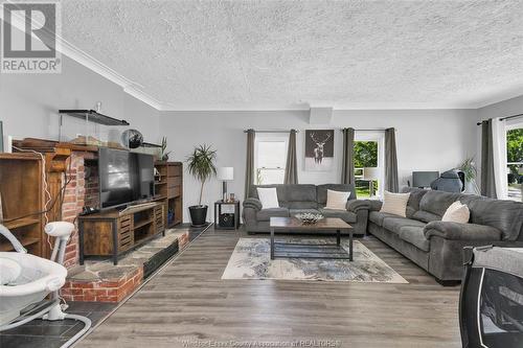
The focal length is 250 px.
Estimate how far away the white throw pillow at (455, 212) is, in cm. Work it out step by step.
Opposite edges: (441, 217), (469, 217)
True size: about 35.4 cm
Size in the image = 469 - 441 = 28 px
Distance = focal length * true size / size in the image = 250 * 35.4 / 28 = 316.1 cm
